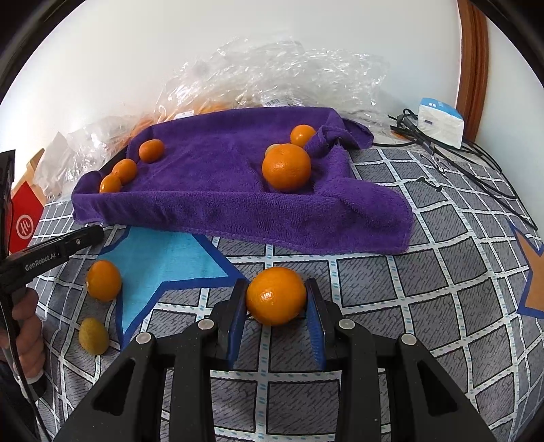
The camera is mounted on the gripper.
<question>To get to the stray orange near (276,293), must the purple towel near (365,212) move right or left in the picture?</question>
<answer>left</answer>
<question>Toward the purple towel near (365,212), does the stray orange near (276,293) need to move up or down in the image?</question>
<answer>up</answer>
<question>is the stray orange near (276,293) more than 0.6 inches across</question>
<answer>yes</answer>
